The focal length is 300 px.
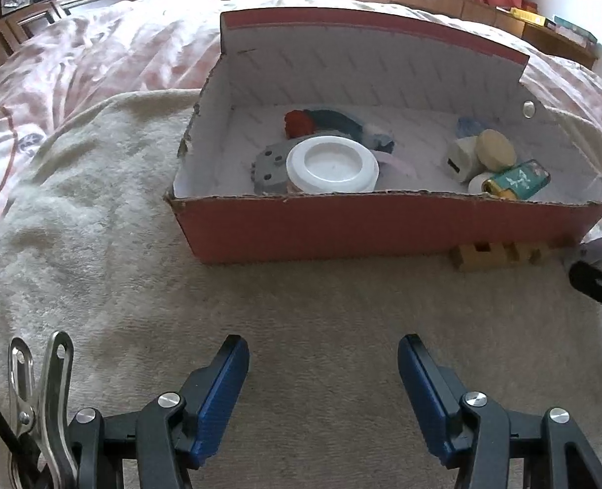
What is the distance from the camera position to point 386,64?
0.217 meters

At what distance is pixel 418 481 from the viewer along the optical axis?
91mm

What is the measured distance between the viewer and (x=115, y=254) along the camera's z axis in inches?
6.16

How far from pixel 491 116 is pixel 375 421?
0.303 meters

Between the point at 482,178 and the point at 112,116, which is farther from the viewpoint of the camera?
the point at 112,116

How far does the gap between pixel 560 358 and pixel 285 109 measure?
10.79 inches

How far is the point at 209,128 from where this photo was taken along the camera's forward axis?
17.5cm

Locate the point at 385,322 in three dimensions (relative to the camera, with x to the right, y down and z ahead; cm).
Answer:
(4.0, 3.7, 13.7)

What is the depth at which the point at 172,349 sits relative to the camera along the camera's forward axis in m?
0.127

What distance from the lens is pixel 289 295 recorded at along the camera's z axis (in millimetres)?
145

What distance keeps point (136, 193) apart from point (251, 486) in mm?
185

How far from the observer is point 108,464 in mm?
52

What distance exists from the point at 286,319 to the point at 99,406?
0.106m

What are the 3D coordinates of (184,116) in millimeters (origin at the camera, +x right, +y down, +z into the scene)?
(-106, -116, 243)

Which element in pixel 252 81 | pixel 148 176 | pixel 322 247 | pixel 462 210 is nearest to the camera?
pixel 462 210

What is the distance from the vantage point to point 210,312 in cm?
13.9

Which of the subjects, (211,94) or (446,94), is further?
(446,94)

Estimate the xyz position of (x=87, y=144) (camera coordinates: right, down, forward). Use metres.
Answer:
(-0.187, -0.089, 0.206)

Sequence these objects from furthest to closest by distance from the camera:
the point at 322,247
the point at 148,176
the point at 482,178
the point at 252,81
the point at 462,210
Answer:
the point at 252,81 > the point at 148,176 > the point at 482,178 > the point at 322,247 > the point at 462,210

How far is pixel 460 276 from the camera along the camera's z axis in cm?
15.1

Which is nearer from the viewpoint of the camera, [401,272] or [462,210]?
[462,210]

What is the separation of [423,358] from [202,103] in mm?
173

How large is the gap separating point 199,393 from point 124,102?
29.2cm
